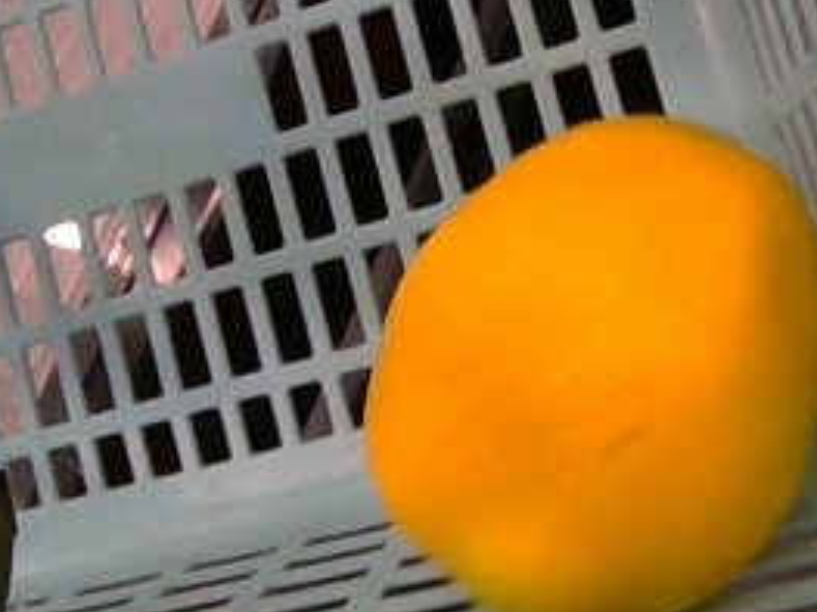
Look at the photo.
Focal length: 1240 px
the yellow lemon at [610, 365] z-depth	0.179 m
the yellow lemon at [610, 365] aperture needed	0.082 m
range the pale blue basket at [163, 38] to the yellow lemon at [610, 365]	0.185 m
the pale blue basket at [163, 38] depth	0.323 m
